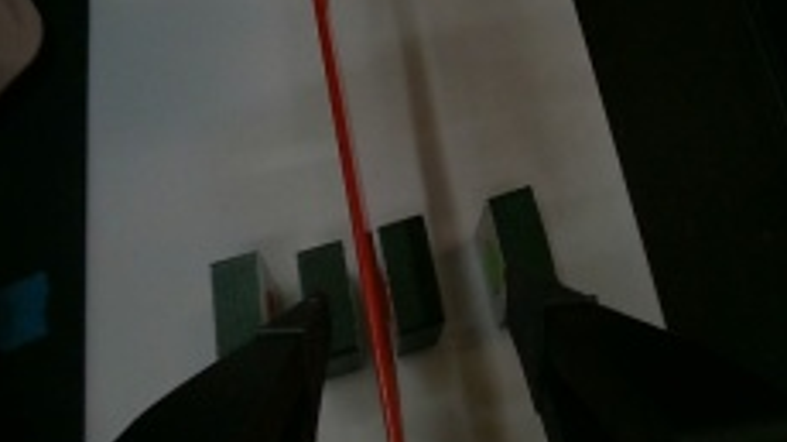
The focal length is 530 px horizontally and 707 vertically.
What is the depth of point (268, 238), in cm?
23.9
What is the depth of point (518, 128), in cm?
25.7
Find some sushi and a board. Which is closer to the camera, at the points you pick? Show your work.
Sushi: at (408, 272), depth ≈ 19.6 cm
Board: at (210, 83), depth ≈ 26.2 cm
Depths: 19.6 < 26.2
Closer: sushi
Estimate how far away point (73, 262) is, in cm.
23.6
